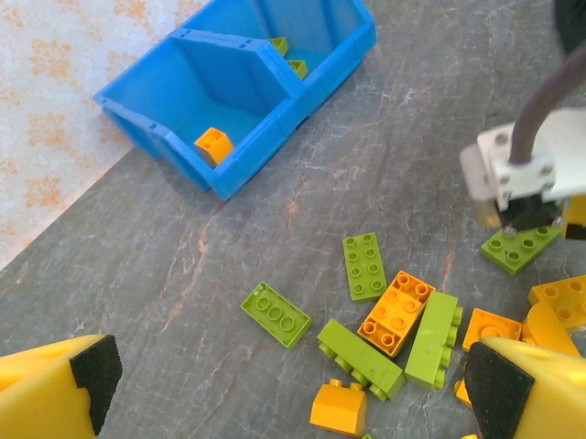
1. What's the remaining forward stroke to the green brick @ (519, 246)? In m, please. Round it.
0.18
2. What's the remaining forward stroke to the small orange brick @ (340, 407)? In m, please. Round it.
0.10
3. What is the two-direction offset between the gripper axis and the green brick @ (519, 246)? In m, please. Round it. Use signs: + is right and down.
(+0.18, +0.07)
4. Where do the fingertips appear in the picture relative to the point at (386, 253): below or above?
below
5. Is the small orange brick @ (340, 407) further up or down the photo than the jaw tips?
down
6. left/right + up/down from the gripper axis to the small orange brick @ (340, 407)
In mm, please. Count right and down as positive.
(+32, +149)
